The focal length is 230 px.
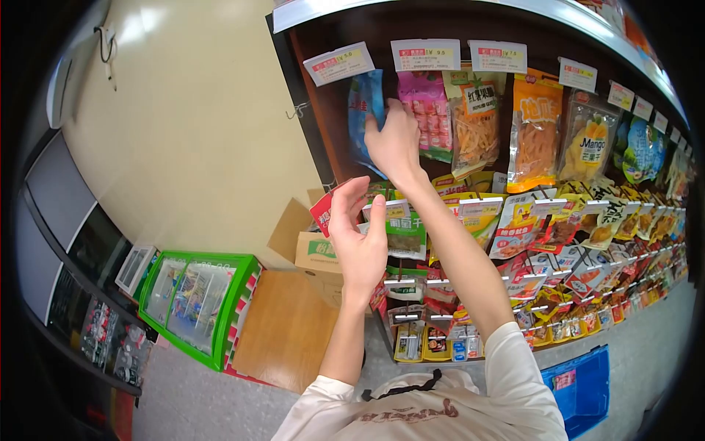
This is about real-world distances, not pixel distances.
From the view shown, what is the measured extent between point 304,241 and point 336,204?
44.5 centimetres

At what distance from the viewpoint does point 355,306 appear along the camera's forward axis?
283 millimetres

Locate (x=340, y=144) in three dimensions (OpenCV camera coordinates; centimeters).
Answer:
(-4.5, -18.9, 47.1)

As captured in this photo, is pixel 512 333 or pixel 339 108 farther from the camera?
pixel 339 108

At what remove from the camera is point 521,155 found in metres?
0.319

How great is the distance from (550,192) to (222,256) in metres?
1.555

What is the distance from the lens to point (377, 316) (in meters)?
0.745

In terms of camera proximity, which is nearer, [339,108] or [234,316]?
[339,108]

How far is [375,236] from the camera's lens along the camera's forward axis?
0.874 ft

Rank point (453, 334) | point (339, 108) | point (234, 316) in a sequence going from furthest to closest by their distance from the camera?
point (453, 334), point (234, 316), point (339, 108)

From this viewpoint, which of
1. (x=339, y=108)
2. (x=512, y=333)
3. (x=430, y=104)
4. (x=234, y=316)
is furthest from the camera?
(x=234, y=316)

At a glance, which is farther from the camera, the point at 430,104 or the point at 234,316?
the point at 234,316

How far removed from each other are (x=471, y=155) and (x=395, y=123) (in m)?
0.165

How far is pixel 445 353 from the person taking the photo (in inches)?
44.31

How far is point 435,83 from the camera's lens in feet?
0.958

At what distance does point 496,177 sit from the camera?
17.50 inches

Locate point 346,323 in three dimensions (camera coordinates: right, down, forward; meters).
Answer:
(-0.020, 0.130, 0.297)

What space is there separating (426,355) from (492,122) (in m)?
1.269

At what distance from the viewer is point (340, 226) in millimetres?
273

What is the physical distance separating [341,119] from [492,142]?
314 mm

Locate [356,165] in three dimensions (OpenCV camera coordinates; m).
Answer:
(-0.010, -0.149, 0.506)

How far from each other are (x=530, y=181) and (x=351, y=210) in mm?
358

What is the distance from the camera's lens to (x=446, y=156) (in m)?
0.385
